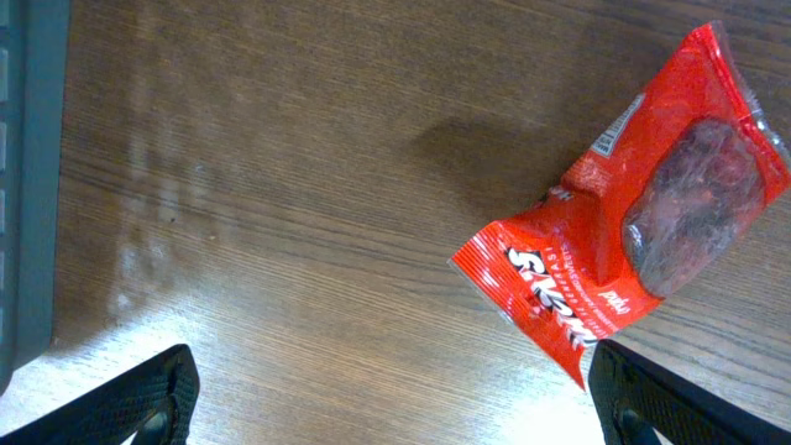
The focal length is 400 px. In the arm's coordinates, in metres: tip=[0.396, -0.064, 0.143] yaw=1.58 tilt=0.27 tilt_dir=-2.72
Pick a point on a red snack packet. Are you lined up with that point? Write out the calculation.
Red snack packet: pixel (577, 263)
Spot straight below the gripper: (422, 228)
Gap right in the image ≈ 0.073 m
Gap up in the image ≈ -0.002 m
Image right, in the arm's axes = (cos(yaw), sin(yaw)) = (cos(1.58), sin(1.58)) = (-0.009, 1.000)
Image up, in the arm's axes = (-sin(yaw), cos(yaw)) = (-1.000, -0.009)
Move = gap right × image right + gap up × image up = 0.073 × (-0.009, 1.000) + (-0.002) × (-1.000, -0.009) = (0.001, 0.073) m
New position = tip + move = (0.396, -0.064) + (0.001, 0.073) = (0.397, 0.009) m
Length of the move = √(0.001² + 0.073²) = 0.073 m
Lined up (within 0.02 m)? 0.073 ≥ 0.02, so no
